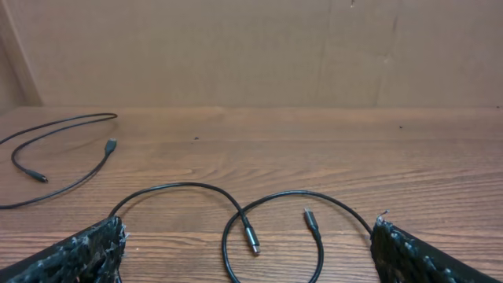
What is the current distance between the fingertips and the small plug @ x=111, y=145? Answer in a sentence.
The distance separating the small plug @ x=111, y=145 from the fingertips is 43.4 cm.

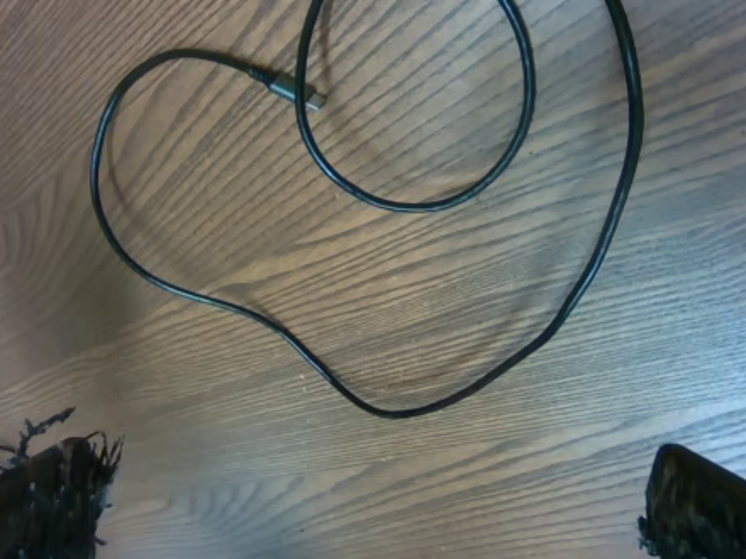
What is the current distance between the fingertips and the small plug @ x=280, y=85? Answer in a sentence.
The distance separating the small plug @ x=280, y=85 from the fingertips is 23.9 cm.

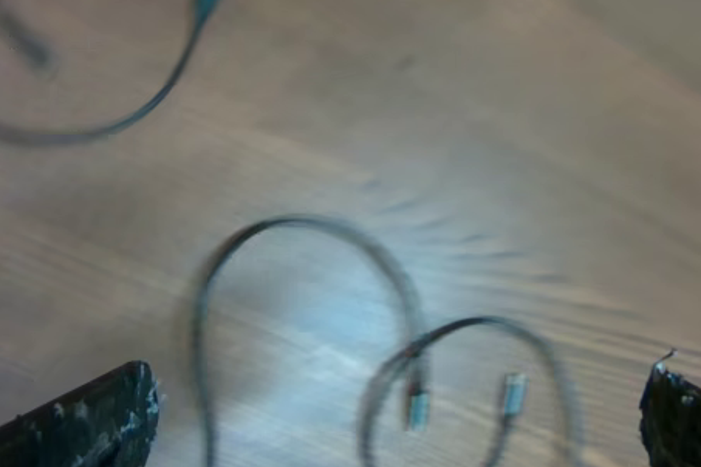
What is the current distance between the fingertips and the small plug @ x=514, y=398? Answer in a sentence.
The distance separating the small plug @ x=514, y=398 from the fingertips is 31.5 cm.

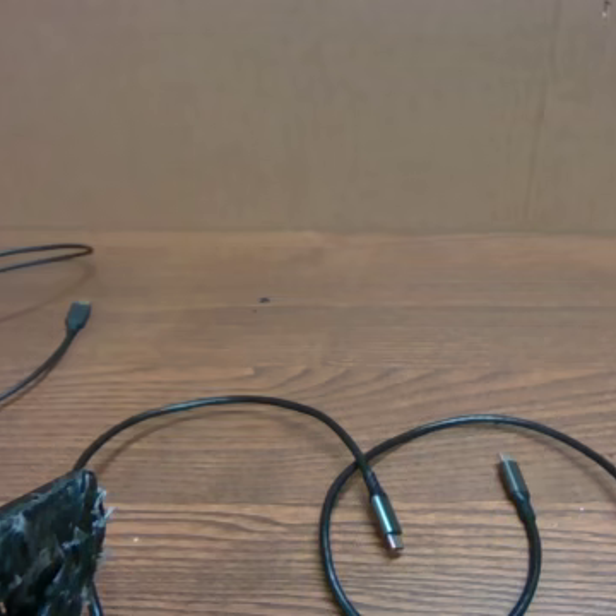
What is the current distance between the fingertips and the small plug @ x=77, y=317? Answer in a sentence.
The distance separating the small plug @ x=77, y=317 from the fingertips is 43.0 cm.

